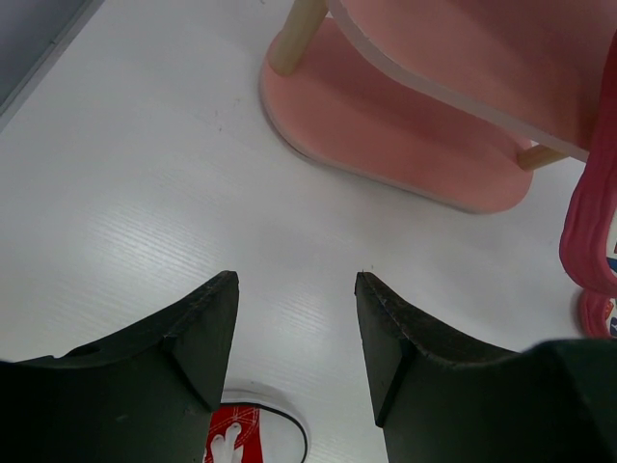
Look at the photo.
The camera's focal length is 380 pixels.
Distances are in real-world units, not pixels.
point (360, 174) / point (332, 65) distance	13 centimetres.
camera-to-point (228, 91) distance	42 centimetres.
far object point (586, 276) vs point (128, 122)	Point (128, 122).
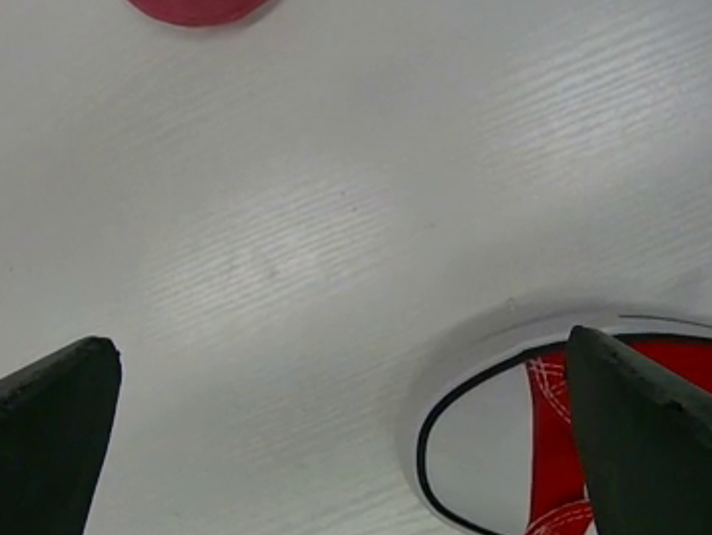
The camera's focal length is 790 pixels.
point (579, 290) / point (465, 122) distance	8 centimetres.
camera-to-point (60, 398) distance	12 centimetres.
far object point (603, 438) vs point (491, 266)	Point (491, 266).
